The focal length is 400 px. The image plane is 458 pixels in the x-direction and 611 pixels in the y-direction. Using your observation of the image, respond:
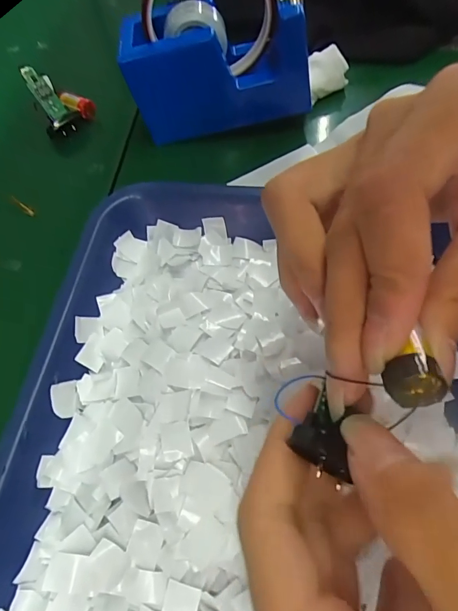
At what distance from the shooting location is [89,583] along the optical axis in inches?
7.01

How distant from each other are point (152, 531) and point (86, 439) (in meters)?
0.059

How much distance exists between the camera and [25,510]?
7.66 inches

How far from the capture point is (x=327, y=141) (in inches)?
12.33

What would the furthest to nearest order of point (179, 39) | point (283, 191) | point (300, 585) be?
point (179, 39) → point (283, 191) → point (300, 585)

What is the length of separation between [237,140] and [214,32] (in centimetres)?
8.4

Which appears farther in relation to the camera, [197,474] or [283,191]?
[197,474]

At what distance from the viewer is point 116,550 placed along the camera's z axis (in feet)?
0.599

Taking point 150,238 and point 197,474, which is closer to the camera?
point 197,474

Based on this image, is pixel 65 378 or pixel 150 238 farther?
pixel 150 238

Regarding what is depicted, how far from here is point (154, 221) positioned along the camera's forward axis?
275 mm

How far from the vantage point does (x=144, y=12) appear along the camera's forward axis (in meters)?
0.254

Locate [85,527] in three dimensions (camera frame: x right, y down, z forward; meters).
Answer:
(-0.068, 0.105, 0.188)

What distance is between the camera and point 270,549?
0.335 feet

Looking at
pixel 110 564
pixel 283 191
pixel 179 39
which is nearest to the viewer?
pixel 283 191

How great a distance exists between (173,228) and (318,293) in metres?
0.161

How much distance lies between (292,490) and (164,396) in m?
0.112

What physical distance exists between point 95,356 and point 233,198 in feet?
0.429

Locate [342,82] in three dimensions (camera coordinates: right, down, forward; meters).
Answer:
(0.096, -0.188, 0.334)

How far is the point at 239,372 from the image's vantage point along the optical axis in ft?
0.711

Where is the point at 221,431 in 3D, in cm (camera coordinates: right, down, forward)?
(-0.4, 6.4, 20.1)

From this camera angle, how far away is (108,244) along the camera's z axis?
0.852 ft

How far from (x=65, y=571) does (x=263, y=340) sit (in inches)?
5.67
